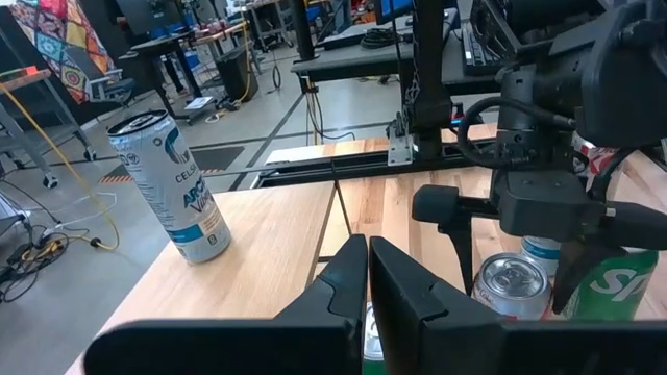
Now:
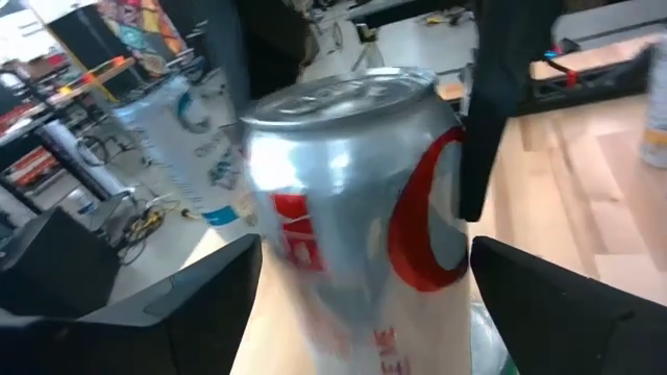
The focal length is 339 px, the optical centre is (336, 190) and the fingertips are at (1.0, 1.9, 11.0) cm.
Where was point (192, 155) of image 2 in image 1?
[173, 180]
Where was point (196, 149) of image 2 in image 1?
[177, 175]
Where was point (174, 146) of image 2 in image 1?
[159, 172]
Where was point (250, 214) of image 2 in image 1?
[212, 234]
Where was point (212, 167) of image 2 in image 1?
[187, 191]
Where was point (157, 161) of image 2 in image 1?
[141, 183]
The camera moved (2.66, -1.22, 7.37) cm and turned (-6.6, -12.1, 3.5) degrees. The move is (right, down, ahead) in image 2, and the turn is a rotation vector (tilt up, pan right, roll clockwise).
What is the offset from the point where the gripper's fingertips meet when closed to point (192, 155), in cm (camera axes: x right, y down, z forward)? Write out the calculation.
Match in image 1: (173, 180)
Lens distortion: small
Corrected for the turn = (173, 180) rotated by (6.6, 12.1, -3.5) degrees = (252, 150)
Disparity in x = 252 - 192 = 60 px
Pixels from centre = 252 - 336 = -84 px
Depth = (focal length × move right - pixels from centre × move ahead) / disparity = (339 × 2.66 - (-84) × 7.37) / 60 = (901.74 - (-619.08)) / 60 = 1520.82 / 60 = 25.3 cm
Right of the camera = (x - centre x) × depth / focal length = (192 - 336) × 25.3 / 339 = -10.7 cm
Down from the camera = (y - centre y) × depth / focal length = (155 - 190) × 25.3 / 339 = -2.6 cm
From the fingertips = (right, down, depth) - fingertips = (-10.7, -2.6, 25.3) - (1.0, 1.9, 11.0) = (-11.7, -4.5, 14.3) cm
Between the fingers? no
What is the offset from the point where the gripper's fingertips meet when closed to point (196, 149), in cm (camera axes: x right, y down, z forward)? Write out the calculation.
Match in image 1: (177, 175)
Lens distortion: small
Corrected for the turn = (177, 175) rotated by (6.6, 12.1, -3.5) degrees = (255, 145)
Disparity in x = 255 - 196 = 59 px
Pixels from centre = 255 - 336 = -81 px
Depth = (focal length × move right - pixels from centre × move ahead) / disparity = (339 × 2.66 - (-81) × 7.37) / 59 = (901.74 - (-596.97)) / 59 = 1498.71 / 59 = 25.4 cm
Right of the camera = (x - centre x) × depth / focal length = (196 - 336) × 25.4 / 339 = -10.5 cm
Down from the camera = (y - centre y) × depth / focal length = (149 - 190) × 25.4 / 339 = -3.1 cm
From the fingertips = (right, down, depth) - fingertips = (-10.5, -3.1, 25.4) - (1.0, 1.9, 11.0) = (-11.5, -5.0, 14.4) cm
Between the fingers? no
